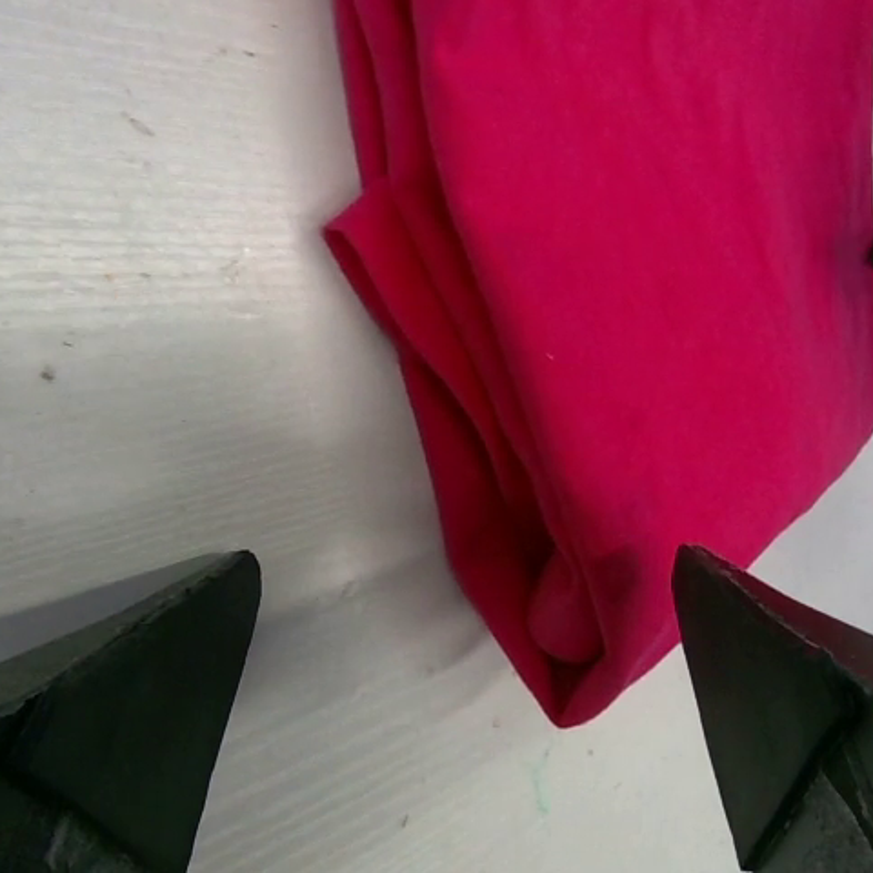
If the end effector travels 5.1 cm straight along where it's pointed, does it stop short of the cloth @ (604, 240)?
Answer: yes
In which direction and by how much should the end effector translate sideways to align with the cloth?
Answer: 3.2 cm right.
